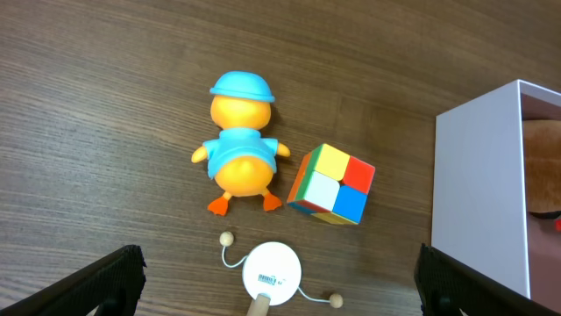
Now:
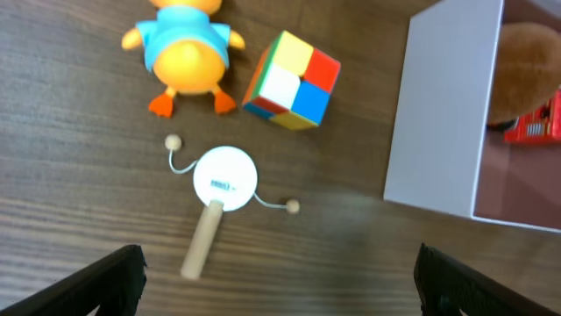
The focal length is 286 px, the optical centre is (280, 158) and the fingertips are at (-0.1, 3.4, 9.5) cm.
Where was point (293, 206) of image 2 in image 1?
[336, 301]
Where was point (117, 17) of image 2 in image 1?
[187, 135]
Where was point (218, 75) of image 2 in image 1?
[267, 181]
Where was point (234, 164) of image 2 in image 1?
[280, 259]
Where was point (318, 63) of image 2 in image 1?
[355, 168]
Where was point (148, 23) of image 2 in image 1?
[213, 142]
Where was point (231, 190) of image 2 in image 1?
[277, 284]
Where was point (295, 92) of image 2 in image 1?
[336, 196]
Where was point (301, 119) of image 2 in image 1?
[342, 219]
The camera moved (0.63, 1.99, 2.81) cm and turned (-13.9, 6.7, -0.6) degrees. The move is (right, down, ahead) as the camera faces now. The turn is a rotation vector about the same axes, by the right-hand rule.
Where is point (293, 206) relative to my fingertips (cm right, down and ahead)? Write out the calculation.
Match in image 1: (336, 301)
Lens distortion: small, but the shift is too small to rely on once the turn is undone
Depth by eye ≈ 24.0 cm
Right of the camera = (x - centre x) · depth / focal length = (293 - 280) · 24.0 / 286 = 1.1 cm
Down from the camera = (y - centre y) · depth / focal length = (206 - 158) · 24.0 / 286 = 4.0 cm
From the fingertips = (right, down, depth) - fingertips = (1.1, 4.0, 24.0) - (-0.1, 3.4, 9.5) = (1.2, 0.6, 14.5) cm
Would the fingertips close on that exact spot? no
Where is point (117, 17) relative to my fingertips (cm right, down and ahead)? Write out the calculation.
Match in image 1: (187, 135)
Lens distortion: small
Without the rotation = (187, 135) rotated by (13.9, -6.7, 0.6) degrees = (143, 58)
Shift in y = 58 - 17 = 41 px
Pixels from centre = 58 - 158 = -100 px
Depth = (focal length · move down - pixels from centre · move ahead) / shift = (286 · 1.99 - (-100) · 2.81) / 41 = (569.14 - (-281)) / 41 = 850.14 / 41 = 20.7 cm
Right of the camera ≈ -12.0 cm
Down from the camera ≈ -10.3 cm
From the fingertips = (right, down, depth) - fingertips = (-12.0, -10.3, 20.7) - (-0.1, 3.4, 9.5) = (-11.9, -13.7, 11.2) cm
Would the fingertips close on that exact spot? no
